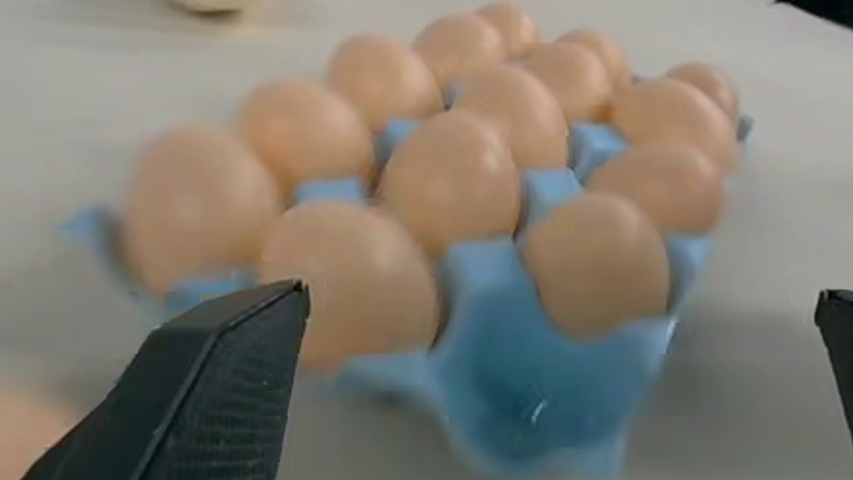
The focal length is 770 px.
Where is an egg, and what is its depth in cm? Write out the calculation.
Location: (595, 255)
Edge pixels: (570, 198), (624, 323)
Apparent size = √((624 - 570)² + (323 - 198)²) = 136 px
Actual size ≈ 3.6 cm
Distance = focal length × actual size / apparent size = 770 × 3.6 / 136 = 20.4 cm
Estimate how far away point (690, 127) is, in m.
0.275
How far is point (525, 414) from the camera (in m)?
0.180
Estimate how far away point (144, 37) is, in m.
0.365
